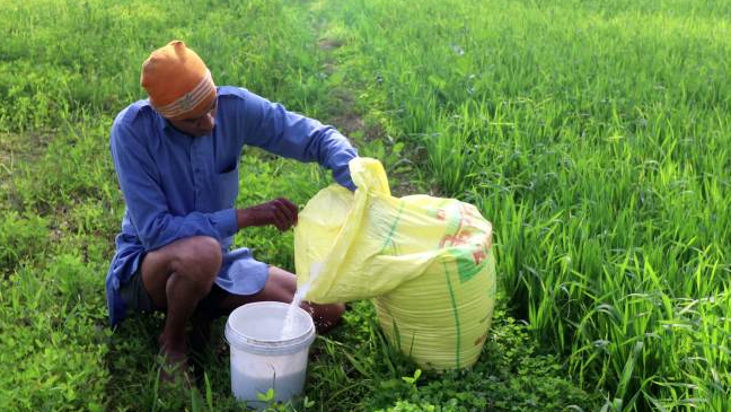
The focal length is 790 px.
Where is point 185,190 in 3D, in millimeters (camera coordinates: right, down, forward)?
(-597, -52, 2609)

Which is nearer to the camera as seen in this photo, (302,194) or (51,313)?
(51,313)

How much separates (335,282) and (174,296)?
1.75ft

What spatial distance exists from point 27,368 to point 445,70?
130 inches

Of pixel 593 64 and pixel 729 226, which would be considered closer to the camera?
pixel 729 226

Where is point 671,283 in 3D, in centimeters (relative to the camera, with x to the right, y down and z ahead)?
(101, 26, 259)

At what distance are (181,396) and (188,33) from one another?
15.4ft

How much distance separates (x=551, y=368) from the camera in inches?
95.4

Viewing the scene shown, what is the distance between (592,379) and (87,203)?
2.50 meters

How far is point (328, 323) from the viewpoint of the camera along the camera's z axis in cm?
273

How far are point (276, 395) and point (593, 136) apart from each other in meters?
2.32

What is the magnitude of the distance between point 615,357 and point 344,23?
5686 millimetres

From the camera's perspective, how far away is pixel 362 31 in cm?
669

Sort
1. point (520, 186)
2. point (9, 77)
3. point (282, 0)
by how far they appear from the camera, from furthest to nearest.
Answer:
point (282, 0), point (9, 77), point (520, 186)

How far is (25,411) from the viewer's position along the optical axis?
2236 mm

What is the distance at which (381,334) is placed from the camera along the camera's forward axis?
265cm

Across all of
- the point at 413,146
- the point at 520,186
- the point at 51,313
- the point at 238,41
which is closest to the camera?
the point at 51,313

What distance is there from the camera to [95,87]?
5.08 metres

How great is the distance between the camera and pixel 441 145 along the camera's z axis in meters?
3.83

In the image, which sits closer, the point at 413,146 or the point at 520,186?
the point at 520,186

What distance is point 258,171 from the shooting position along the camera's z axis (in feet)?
13.3

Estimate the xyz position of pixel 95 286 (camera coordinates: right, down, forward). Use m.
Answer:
(-1.01, 0.30, 2.94)

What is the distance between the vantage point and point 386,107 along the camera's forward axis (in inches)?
191
